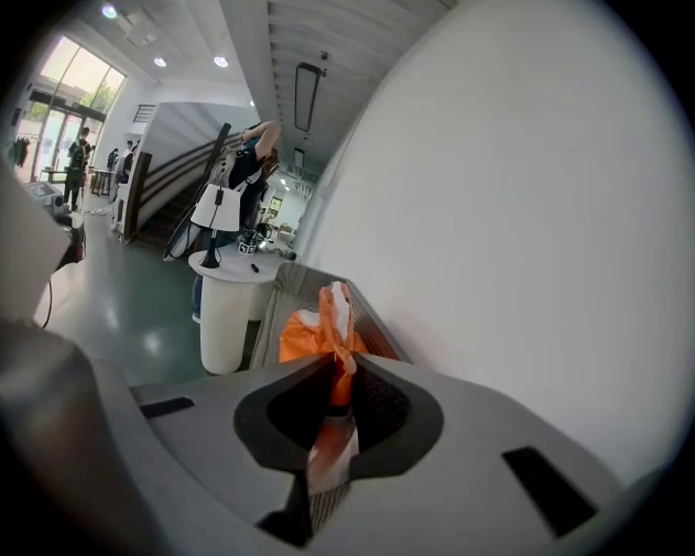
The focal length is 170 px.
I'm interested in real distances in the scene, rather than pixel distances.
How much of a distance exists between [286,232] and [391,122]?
504.2 centimetres

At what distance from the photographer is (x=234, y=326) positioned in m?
0.831

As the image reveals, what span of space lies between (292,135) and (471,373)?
4.035 meters

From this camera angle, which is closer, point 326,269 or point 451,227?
point 451,227

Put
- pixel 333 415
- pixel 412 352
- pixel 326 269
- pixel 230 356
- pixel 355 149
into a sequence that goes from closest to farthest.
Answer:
pixel 333 415, pixel 412 352, pixel 326 269, pixel 355 149, pixel 230 356

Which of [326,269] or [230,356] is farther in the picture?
[230,356]

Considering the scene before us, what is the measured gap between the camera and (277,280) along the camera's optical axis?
27.3 centimetres

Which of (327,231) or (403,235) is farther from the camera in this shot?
(327,231)

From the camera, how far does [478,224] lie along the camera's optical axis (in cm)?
11.5

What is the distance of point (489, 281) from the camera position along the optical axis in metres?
0.098

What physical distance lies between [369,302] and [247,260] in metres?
0.940

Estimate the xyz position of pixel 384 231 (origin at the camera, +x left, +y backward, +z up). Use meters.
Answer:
(-0.060, -0.255, 0.073)

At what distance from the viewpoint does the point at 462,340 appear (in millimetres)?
104

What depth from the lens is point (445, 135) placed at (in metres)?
0.168

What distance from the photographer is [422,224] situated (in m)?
0.180

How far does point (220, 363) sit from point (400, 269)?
4.065ft

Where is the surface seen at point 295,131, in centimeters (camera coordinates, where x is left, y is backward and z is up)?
(96.5, -242.4, 274.8)

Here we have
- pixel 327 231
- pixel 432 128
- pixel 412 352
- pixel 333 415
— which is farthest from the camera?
pixel 327 231

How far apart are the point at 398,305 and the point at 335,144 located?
3.404 m

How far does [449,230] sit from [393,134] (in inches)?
14.94

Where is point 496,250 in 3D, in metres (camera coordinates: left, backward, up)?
(-0.109, -0.097, 0.020)

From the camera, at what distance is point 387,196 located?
0.282 meters

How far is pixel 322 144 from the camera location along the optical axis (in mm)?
2674
